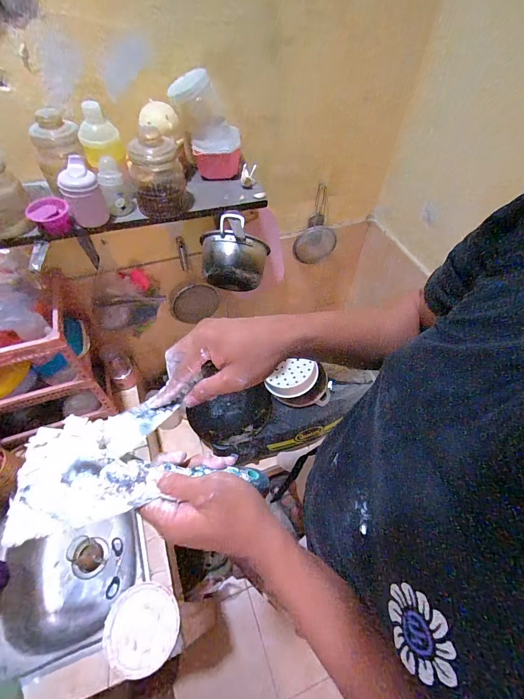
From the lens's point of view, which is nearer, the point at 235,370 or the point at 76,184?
the point at 235,370

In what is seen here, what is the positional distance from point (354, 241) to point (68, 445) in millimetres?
1059

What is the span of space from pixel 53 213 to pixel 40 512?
0.598 metres

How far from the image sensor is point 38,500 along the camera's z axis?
220 millimetres

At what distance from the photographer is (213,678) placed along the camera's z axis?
1.390 m

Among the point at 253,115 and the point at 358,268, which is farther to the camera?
the point at 358,268

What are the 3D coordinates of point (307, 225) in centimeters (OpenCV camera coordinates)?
(14.6, -39.7, 103.7)

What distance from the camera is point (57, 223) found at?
620 millimetres

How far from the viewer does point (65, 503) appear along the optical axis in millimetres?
227

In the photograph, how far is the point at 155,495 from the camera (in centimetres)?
26.2

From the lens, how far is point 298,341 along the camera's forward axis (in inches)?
12.49

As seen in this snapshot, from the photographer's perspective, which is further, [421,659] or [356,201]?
[356,201]

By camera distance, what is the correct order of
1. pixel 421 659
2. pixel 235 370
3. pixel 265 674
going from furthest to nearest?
1. pixel 265 674
2. pixel 235 370
3. pixel 421 659

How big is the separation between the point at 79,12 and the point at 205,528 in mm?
784

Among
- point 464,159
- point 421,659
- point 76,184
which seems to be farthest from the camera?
point 464,159

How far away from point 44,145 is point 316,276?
859mm

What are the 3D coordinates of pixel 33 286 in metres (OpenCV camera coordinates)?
(-0.605, -0.166, 0.856)

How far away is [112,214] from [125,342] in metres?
0.514

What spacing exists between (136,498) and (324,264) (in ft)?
3.488

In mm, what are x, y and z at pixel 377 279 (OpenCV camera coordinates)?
(430, -261, 1202)

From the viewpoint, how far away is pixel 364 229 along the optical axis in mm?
1066

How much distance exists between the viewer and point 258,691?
4.509 ft

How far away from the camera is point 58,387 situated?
0.876 meters
